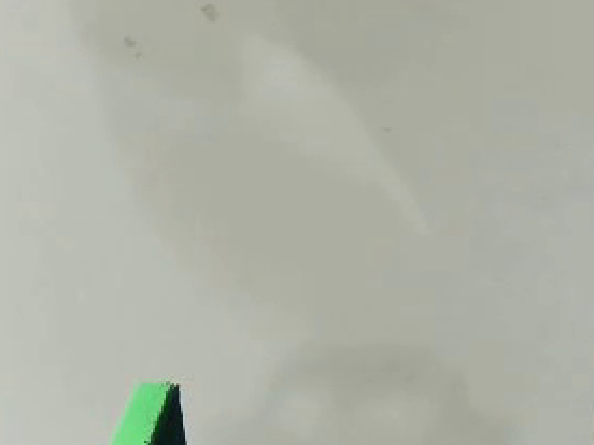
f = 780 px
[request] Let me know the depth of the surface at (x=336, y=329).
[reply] Around 44.4 cm
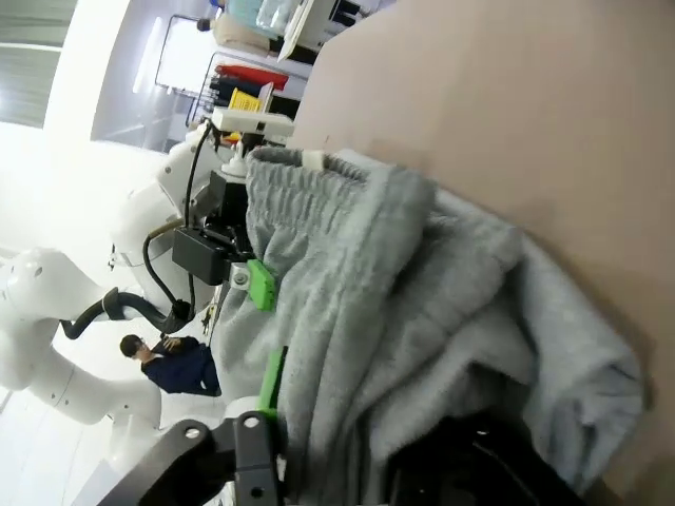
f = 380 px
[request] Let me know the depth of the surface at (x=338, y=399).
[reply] Around 8.6 cm
